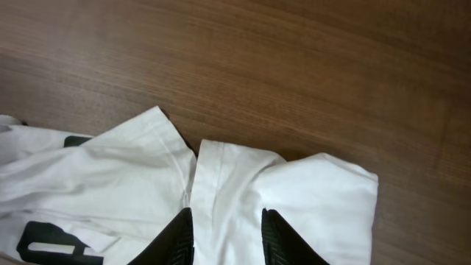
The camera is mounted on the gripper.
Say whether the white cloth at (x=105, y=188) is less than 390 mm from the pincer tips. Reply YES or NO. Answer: YES
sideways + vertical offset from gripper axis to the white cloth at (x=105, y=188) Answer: left by 124 mm, then down by 73 mm
